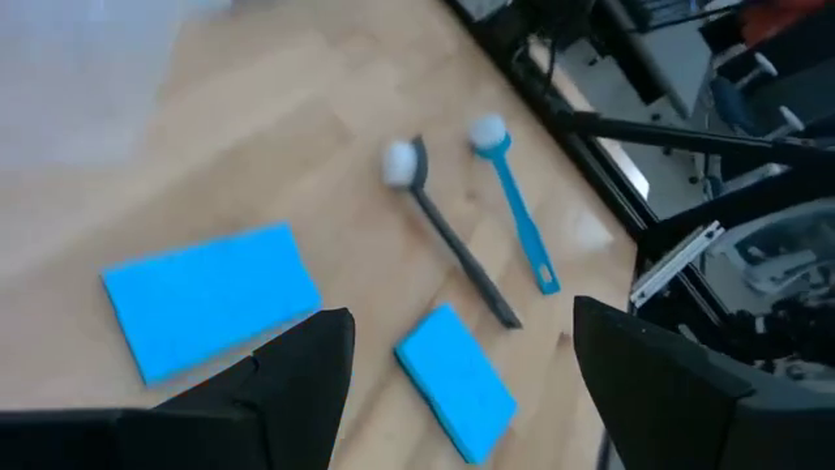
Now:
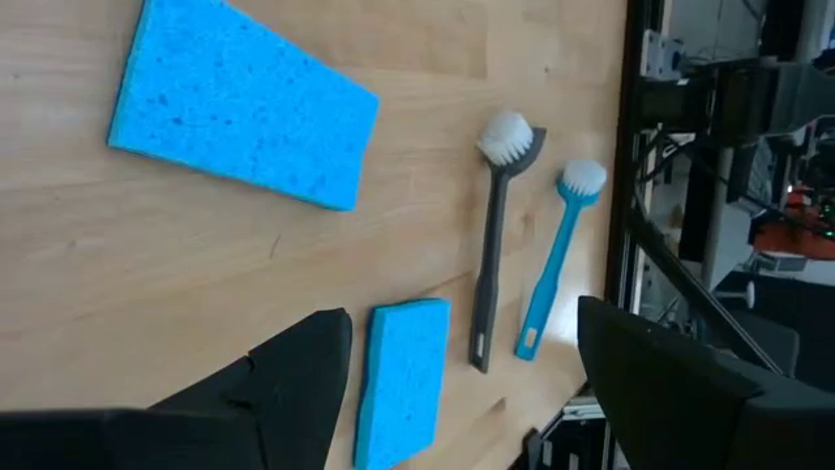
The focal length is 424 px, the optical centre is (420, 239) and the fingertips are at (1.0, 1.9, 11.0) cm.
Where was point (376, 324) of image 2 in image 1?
[404, 361]
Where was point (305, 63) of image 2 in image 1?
[220, 243]
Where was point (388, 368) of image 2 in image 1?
[436, 383]
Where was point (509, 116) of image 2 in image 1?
[388, 148]
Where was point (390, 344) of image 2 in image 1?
[424, 366]
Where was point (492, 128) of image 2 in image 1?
[385, 164]
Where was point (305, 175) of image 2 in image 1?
[273, 306]
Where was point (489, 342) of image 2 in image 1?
[508, 306]
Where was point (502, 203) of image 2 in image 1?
[432, 206]
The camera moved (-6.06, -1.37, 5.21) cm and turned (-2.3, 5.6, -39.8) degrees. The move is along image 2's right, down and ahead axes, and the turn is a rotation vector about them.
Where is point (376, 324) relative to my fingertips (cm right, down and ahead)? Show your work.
Match in image 1: (404, 361)
Lens distortion: small
Without the rotation = (404, 361) rotated by (2.3, -5.6, 39.8) degrees = (296, 293)
Parallax in x = 296 − 376 = -80 px
Pixels from centre = 296 − 420 = -124 px
Depth = (focal length × move right − pixels from centre × move ahead) ÷ parallax = (424 × (-6.06) − (-124) × 5.21) ÷ (-80) = (-2569.44 − (-646.04)) ÷ (-80) = -1923.4 ÷ (-80) = 24.0 cm
Right of the camera = (x − centre x) × depth ÷ focal length = (376 − 420) × 24.0 ÷ 424 = -2.5 cm
Down from the camera = (y − centre y) × depth ÷ focal length = (324 − 239) × 24.0 ÷ 424 = 4.8 cm
From the fingertips = (right, down, depth) − fingertips = (-2.5, 4.8, 24.0) − (1.0, 1.9, 11.0) = (-3.5, 2.9, 13.0) cm
Would the fingertips close on that exact spot? no
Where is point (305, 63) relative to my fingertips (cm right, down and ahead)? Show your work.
Match in image 1: (220, 243)
Lens distortion: small
Without the rotation = (220, 243) rotated by (2.3, -5.6, 39.8) degrees = (221, 76)
Parallax in x = 221 − 305 = -84 px
Pixels from centre = 221 − 420 = -199 px
Depth = (focal length × move right − pixels from centre × move ahead) ÷ parallax = (424 × (-6.06) − (-199) × 5.21) ÷ (-84) = (-2569.44 − (-1036.79)) ÷ (-84) = -1532.65 ÷ (-84) = 18.2 cm
Right of the camera = (x − centre x) × depth ÷ focal length = (305 − 420) × 18.2 ÷ 424 = -4.9 cm
Down from the camera = (y − centre y) × depth ÷ focal length = (63 − 239) × 18.2 ÷ 424 = -7.6 cm
From the fingertips = (right, down, depth) − fingertips = (-4.9, -7.6, 18.2) − (1.0, 1.9, 11.0) = (-5.9, -9.5, 7.2) cm
Would the fingertips close on that exact spot? no
